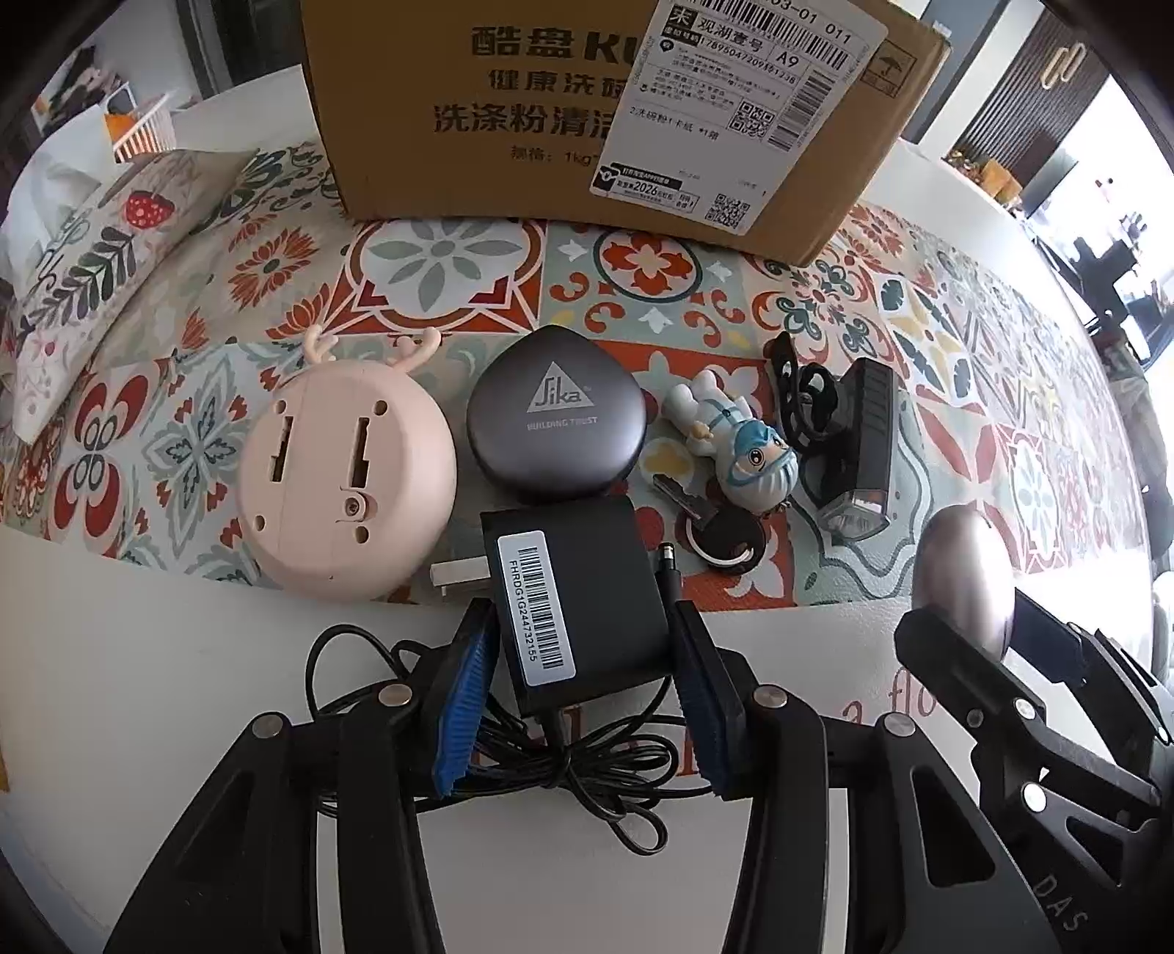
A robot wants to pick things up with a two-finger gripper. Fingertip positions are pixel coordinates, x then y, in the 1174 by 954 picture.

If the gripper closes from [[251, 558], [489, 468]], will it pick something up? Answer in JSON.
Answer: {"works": true}

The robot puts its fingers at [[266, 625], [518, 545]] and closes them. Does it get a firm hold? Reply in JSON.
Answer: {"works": false, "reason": "slips"}

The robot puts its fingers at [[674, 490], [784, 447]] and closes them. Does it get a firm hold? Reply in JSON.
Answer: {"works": true}

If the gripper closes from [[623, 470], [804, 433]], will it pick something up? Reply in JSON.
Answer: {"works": false, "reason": "blocked"}

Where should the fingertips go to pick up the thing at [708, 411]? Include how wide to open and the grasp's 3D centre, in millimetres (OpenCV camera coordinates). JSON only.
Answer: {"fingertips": [[687, 360], [770, 591]], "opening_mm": 89, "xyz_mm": [51, -11, 150]}

